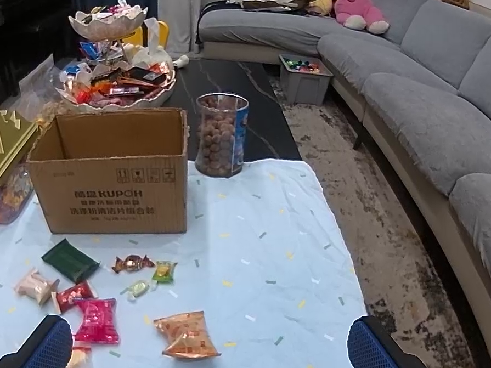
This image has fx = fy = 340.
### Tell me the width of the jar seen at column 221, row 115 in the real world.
88mm.

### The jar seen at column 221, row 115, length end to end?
167mm.

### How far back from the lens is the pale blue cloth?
517mm.

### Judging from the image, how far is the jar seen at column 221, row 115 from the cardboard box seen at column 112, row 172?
232mm.

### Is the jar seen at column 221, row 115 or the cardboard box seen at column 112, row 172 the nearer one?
The cardboard box.

